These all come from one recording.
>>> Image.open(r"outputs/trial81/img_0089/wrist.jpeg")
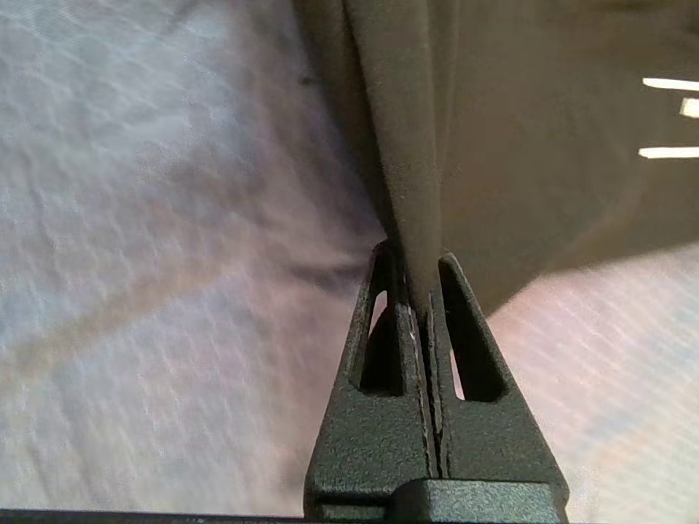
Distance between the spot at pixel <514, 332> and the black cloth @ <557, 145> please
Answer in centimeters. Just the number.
6.8
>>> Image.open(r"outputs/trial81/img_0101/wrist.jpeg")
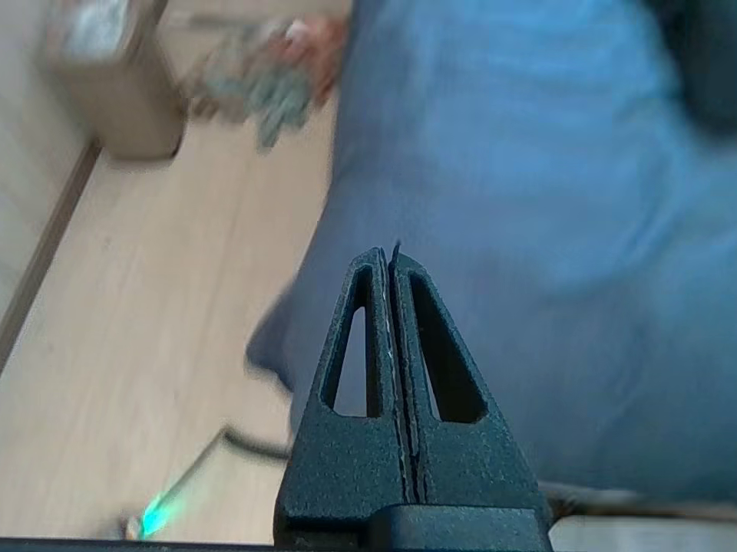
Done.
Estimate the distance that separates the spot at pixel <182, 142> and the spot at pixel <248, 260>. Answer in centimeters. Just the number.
42.2
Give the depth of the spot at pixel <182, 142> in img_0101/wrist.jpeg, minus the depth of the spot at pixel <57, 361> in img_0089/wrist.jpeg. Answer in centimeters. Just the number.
120.0
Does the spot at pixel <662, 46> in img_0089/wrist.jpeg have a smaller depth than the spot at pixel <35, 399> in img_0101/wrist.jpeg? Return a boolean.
true
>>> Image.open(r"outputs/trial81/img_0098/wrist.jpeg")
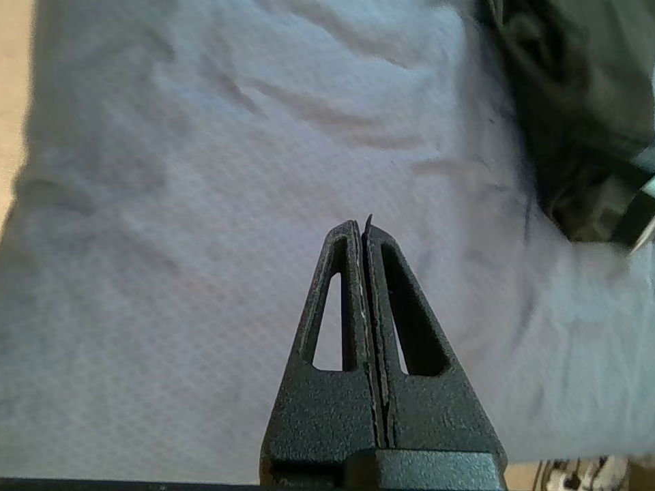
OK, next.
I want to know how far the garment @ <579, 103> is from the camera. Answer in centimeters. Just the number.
37.9
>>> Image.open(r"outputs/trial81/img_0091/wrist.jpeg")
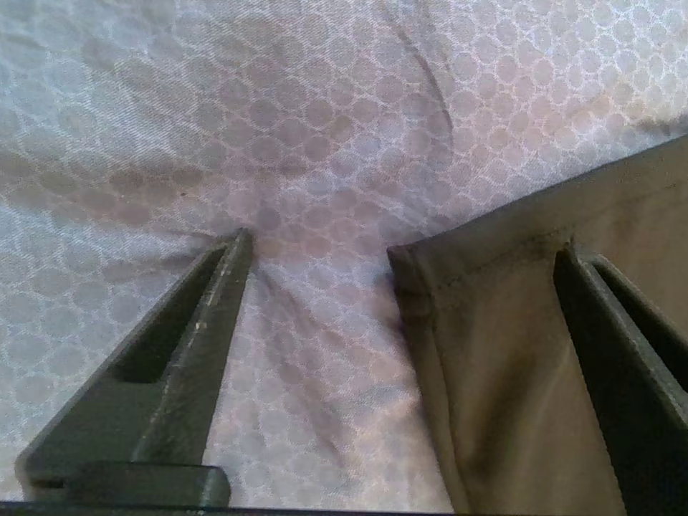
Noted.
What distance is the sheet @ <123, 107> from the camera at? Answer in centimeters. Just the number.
8.7
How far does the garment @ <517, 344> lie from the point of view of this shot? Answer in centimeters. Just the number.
12.9
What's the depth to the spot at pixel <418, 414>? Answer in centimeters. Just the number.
12.5
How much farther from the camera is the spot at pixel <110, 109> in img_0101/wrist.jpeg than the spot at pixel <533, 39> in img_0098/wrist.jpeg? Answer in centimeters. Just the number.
74.7
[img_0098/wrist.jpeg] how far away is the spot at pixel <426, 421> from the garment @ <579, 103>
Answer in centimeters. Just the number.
39.3
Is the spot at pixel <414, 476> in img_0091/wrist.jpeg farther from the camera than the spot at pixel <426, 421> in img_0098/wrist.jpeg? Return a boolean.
true
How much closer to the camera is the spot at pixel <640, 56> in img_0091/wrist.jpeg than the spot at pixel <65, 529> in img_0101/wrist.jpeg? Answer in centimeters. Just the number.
76.4
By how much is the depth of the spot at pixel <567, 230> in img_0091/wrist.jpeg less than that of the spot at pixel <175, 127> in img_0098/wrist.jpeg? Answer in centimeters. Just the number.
12.5
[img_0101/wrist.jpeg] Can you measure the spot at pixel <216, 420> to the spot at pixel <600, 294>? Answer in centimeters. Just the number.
82.2
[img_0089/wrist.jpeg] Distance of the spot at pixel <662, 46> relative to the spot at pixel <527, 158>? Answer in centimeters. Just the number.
6.8
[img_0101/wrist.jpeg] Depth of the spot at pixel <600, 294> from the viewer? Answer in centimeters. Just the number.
37.0
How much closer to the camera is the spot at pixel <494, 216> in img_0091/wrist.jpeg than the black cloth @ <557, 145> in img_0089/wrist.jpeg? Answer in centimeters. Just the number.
3.7
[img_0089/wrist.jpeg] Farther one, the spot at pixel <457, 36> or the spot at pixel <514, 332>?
spot at pixel <514, 332>
